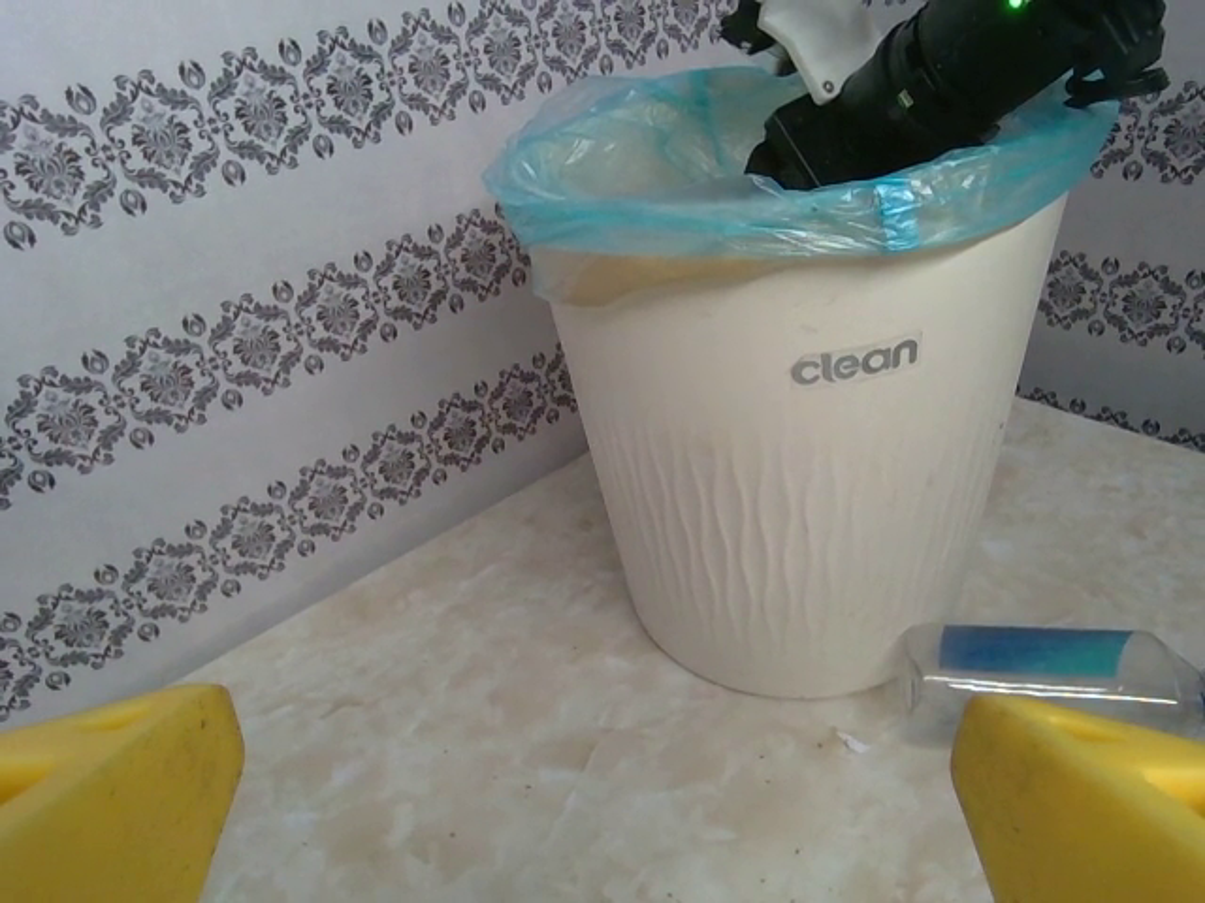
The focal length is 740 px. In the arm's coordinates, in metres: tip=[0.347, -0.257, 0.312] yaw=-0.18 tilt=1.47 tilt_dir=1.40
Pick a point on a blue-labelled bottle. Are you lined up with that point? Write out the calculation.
Blue-labelled bottle: at (1045, 666)
Spot straight below the gripper: below the picture
Offset right in the picture ≈ 0.195 m
Offset up in the picture ≈ 0.197 m
Picture right, in the arm's axes = (cos(yaw), sin(yaw)) = (cos(-0.18), sin(-0.18)) = (0.984, -0.179)
Picture up, in the arm's axes = (-sin(yaw), cos(yaw)) = (0.179, 0.984)
Move = offset right * picture right + offset up * picture up = 0.195 * (0.984, -0.179) + 0.197 * (0.179, 0.984) = (0.227, 0.159) m
Goal = tip + move = (0.347, -0.257) + (0.227, 0.159) = (0.574, -0.098) m
Distance to move = sqrt(0.227^2 + 0.159^2) = 0.277 m
Lined up (within 0.02 m)? 0.277 >= 0.02, so no
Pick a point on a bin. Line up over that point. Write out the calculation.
Bin: at (812, 510)
Spot straight below the gripper: below the picture
Offset right in the picture ≈ 0.082 m
Offset up in the picture ≈ 0.215 m
Picture right, in the arm's axes = (cos(yaw), sin(yaw)) = (cos(-0.18), sin(-0.18)) = (0.984, -0.179)
Picture up, in the arm's axes = (-sin(yaw), cos(yaw)) = (0.179, 0.984)
Move = offset right * picture right + offset up * picture up = 0.082 * (0.984, -0.179) + 0.215 * (0.179, 0.984) = (0.119, 0.197) m
Goal = tip + move = (0.347, -0.257) + (0.119, 0.197) = (0.466, -0.060) m
Distance to move = sqrt(0.119^2 + 0.197^2) = 0.230 m
Already lined up (within 0.02 m)? 0.230 >= 0.02, so no
